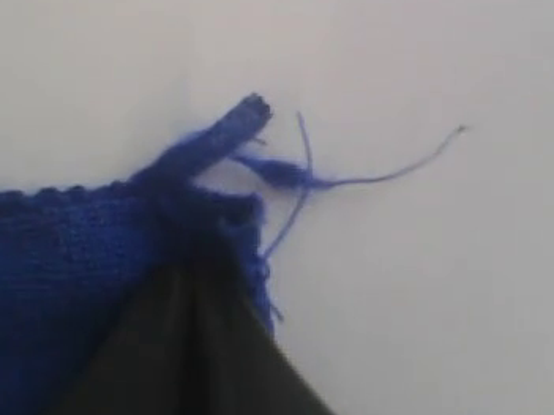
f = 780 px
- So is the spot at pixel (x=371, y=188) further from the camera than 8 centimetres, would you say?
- Yes
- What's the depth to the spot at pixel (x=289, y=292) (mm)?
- 134 millimetres
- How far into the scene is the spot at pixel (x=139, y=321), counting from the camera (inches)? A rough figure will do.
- 4 inches
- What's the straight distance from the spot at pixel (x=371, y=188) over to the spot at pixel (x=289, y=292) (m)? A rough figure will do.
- 0.02 metres
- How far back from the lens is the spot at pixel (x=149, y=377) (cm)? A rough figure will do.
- 9 centimetres
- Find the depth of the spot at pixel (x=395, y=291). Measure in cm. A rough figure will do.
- 14 centimetres
